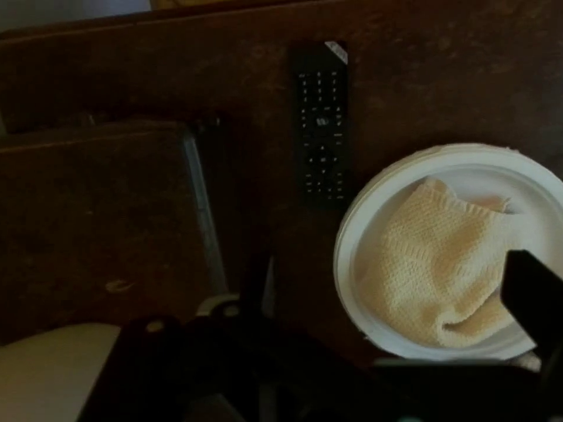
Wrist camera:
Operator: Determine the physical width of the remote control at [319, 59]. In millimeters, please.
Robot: 50mm
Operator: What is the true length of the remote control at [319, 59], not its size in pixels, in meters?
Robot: 0.157m
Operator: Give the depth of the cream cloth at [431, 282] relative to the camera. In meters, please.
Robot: 0.438m
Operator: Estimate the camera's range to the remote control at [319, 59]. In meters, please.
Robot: 0.398m
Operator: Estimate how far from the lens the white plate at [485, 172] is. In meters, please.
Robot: 0.423m
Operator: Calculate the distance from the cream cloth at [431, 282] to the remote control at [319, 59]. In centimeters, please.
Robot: 24.5cm
